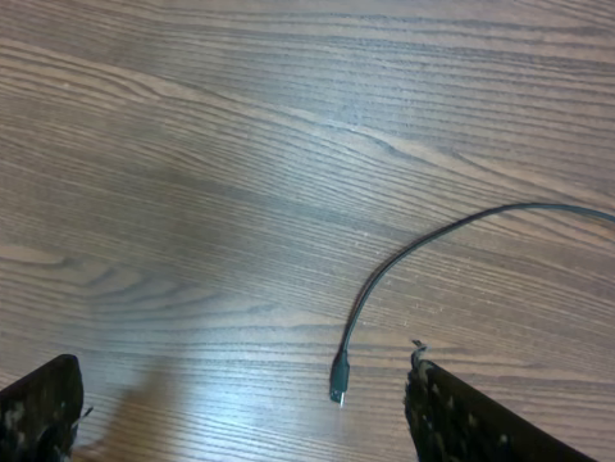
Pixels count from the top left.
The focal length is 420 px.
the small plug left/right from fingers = Right: 8.4 cm.
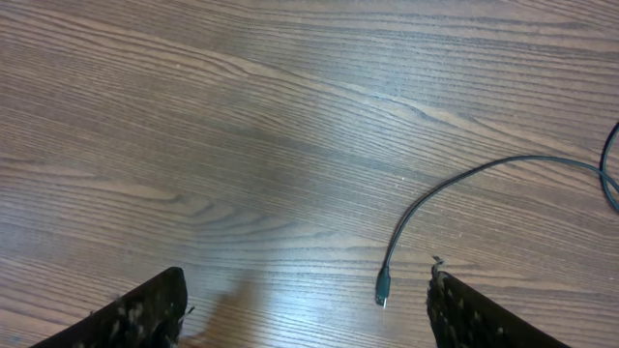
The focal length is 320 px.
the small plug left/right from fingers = Right: 8.8 cm.
